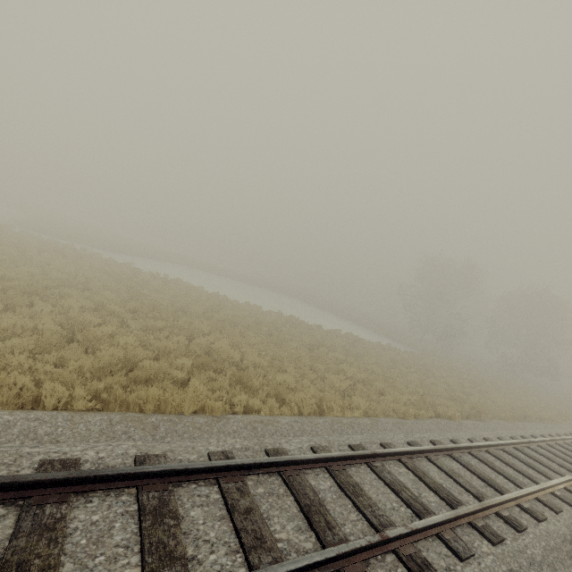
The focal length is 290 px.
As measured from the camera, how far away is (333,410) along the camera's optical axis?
8445 millimetres

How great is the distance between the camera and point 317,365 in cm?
1266

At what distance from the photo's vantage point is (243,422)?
20.3 ft

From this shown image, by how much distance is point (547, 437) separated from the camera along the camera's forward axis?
12383 millimetres

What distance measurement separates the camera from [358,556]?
3643 mm

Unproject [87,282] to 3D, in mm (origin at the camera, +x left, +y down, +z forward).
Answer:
(9207, -145, 13242)

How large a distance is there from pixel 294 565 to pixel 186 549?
3.90 ft

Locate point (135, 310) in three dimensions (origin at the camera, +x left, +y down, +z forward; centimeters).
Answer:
(668, 109, 1269)

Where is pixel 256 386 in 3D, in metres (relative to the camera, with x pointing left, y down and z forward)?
(0.94, 3.17, 9.01)

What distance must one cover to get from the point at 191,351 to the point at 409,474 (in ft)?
22.8

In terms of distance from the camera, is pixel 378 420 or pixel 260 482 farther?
pixel 378 420

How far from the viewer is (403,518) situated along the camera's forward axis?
185 inches

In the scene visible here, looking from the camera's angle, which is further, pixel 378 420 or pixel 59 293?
pixel 59 293

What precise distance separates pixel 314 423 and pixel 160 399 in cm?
371

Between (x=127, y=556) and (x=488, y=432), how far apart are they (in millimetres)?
12646

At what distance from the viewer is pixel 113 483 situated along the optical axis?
11.5 ft

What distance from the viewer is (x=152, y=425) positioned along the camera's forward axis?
5109mm

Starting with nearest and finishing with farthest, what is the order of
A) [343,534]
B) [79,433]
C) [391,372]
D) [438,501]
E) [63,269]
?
[343,534], [79,433], [438,501], [63,269], [391,372]

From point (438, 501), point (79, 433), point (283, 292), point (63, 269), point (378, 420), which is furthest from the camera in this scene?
point (283, 292)

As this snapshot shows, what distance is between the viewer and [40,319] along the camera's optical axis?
782cm

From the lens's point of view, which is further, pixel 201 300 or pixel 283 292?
pixel 283 292

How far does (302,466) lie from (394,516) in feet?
5.38
